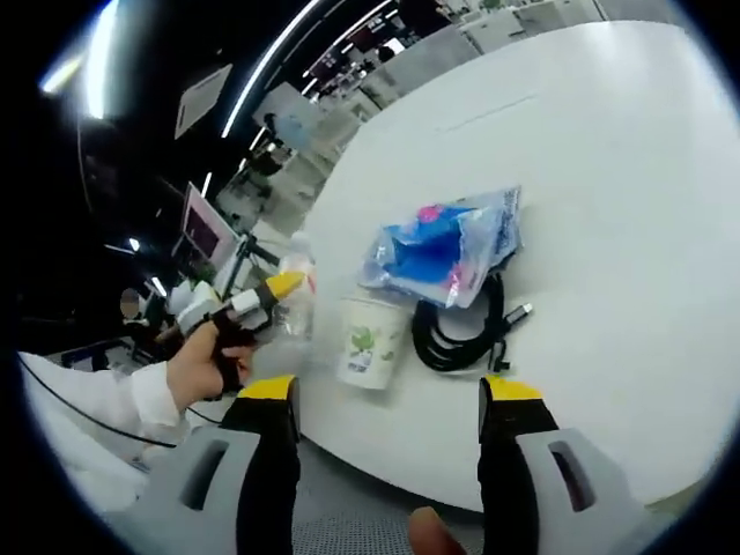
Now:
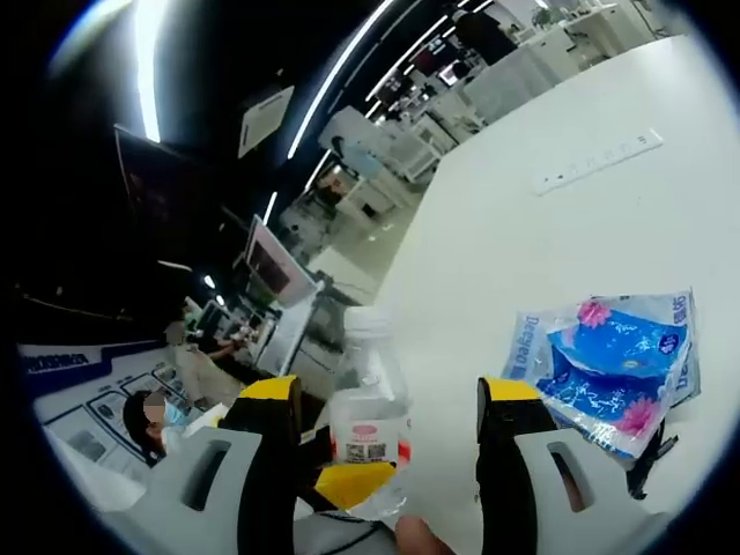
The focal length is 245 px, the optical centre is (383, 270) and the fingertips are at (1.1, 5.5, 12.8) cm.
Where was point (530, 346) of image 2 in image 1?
[380, 243]
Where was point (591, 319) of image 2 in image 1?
[429, 217]
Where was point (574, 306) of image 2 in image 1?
[416, 211]
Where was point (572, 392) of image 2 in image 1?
[410, 269]
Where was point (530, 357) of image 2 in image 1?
[378, 250]
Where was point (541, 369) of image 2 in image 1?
[386, 256]
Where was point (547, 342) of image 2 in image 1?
[389, 236]
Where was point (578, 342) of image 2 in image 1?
[415, 232]
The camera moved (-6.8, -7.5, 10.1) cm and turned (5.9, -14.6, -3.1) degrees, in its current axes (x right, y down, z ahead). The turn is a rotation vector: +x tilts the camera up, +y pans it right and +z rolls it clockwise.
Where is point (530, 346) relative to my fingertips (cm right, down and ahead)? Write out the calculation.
Match in image 1: (380, 243)
Lens distortion: too large to triangulate
Depth ≈ 22.0 cm
Right of the camera ≈ 15.7 cm
Down from the camera ≈ 8.2 cm
From the fingertips = (right, down, depth) − fingertips = (15.7, 8.2, 22.0) − (1.1, 5.5, 12.8) = (14.6, 2.7, 9.2) cm
Is that point where the fingertips would close? no
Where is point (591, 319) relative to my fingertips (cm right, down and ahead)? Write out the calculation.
Match in image 1: (429, 217)
Lens distortion: too large to triangulate
Depth ≈ 16.6 cm
Right of the camera ≈ 19.6 cm
Down from the camera ≈ 4.7 cm
From the fingertips = (right, down, depth) − fingertips = (19.6, 4.7, 16.6) − (1.1, 5.5, 12.8) = (18.5, -0.8, 3.8) cm
Is that point where the fingertips would close? no
